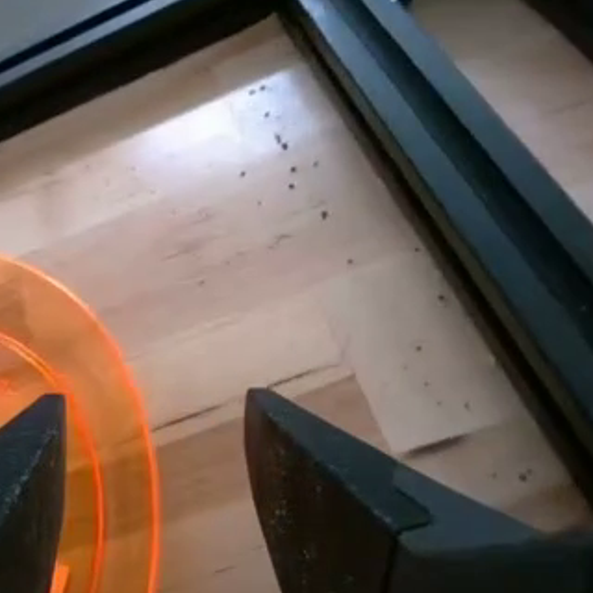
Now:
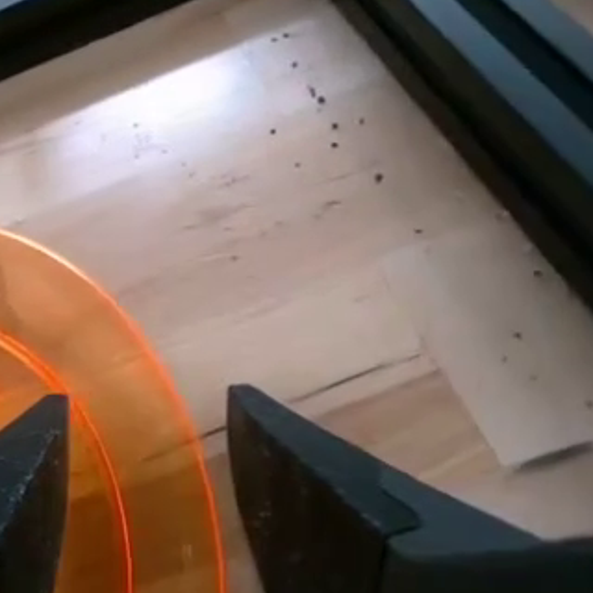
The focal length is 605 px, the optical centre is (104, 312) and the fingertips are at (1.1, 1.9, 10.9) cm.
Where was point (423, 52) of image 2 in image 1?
[358, 109]
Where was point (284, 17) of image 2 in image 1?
[262, 71]
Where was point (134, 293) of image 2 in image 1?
[119, 312]
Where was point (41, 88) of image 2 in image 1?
[61, 135]
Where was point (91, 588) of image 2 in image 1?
[76, 538]
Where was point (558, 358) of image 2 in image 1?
[448, 368]
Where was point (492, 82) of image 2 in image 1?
[399, 143]
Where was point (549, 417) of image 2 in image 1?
[434, 415]
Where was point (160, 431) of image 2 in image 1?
[130, 422]
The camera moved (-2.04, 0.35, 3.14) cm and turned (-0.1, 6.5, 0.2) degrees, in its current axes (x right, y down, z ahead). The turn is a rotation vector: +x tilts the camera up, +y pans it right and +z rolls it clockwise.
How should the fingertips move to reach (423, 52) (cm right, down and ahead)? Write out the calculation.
In image 1: (358, 109)
Lens distortion: small
Corrected for the turn = (358, 109) rotated by (0.1, -6.5, -0.2) degrees = (280, 115)
Shift in x = 280 - 423 = -143 px
Pixels from centre = 280 - 104 = 176 px
Depth = (focal length × move right - pixels from centre × move ahead) / shift = (605 × (-2.04) - 176 × 3.14) / (-143) = (-1234.2 - 552.64) / (-143) = -1786.84 / (-143) = 12.5 cm
Right of the camera = (x - centre x) × depth / focal length = (423 - 104) × 12.5 / 605 = 6.6 cm
Down from the camera = (y - centre y) × depth / focal length = (52 - 312) × 12.5 / 605 = -5.4 cm
From the fingertips = (right, down, depth) - fingertips = (6.6, -5.4, 12.5) - (1.1, 1.9, 10.9) = (5.5, -7.3, 1.6) cm
Between the fingers? no
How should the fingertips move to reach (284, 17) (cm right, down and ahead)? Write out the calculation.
In image 1: (262, 71)
Lens distortion: small
Corrected for the turn = (262, 71) rotated by (0.1, -6.5, -0.2) degrees = (190, 75)
Shift in x = 190 - 284 = -94 px
Pixels from centre = 190 - 104 = 86 px
Depth = (focal length × move right - pixels from centre × move ahead) / shift = (605 × (-2.04) - 86 × 3.14) / (-94) = (-1234.2 - 270.04) / (-94) = -1504.24 / (-94) = 16.0 cm
Right of the camera = (x - centre x) × depth / focal length = (284 - 104) × 16.0 / 605 = 4.8 cm
Down from the camera = (y - centre y) × depth / focal length = (17 - 312) × 16.0 / 605 = -7.8 cm
From the fingertips = (right, down, depth) - fingertips = (4.8, -7.8, 16.0) - (1.1, 1.9, 10.9) = (3.7, -9.7, 5.1) cm
Between the fingers? no
